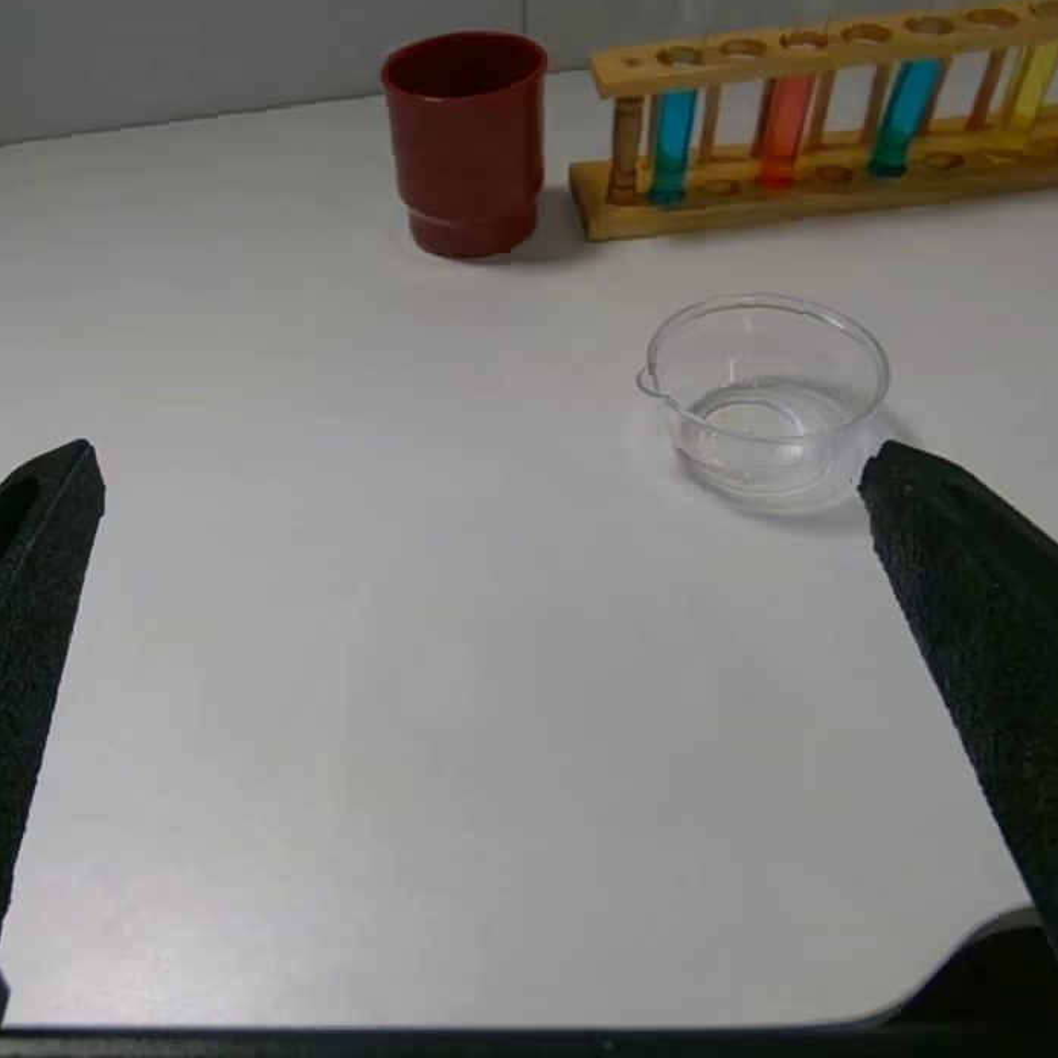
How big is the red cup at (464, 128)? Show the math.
True size ≈ 11.5 cm
Edge pixels: (464, 32), (464, 256)
Size in pixels = 256 - 32 = 224 px
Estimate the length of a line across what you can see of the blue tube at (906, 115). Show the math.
True size ≈ 5.9 cm
Edge pixels: (884, 176), (928, 59)
Size in pixels = √((928 - 884)² + (176 - 59)²) = 125 px
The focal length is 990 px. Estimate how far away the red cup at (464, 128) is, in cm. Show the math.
Depth = focal length · true size / size in pixels = 990 · 11.5 / 224 = 50.8 cm
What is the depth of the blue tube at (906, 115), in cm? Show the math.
Depth = focal length · true size / size in pixels = 990 · 5.9 / 125 = 46.7 cm
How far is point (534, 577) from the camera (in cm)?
36.1
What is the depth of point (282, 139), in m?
0.64
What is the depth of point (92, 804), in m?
0.31
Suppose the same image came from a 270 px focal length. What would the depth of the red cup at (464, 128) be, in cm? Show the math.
Depth = focal length · true size / size in pixels = 270 · 11.5 / 224 = 13.9 cm
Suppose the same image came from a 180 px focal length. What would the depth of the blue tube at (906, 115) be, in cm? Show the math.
Depth = focal length · true size / size in pixels = 180 · 5.9 / 125 = 8.5 cm
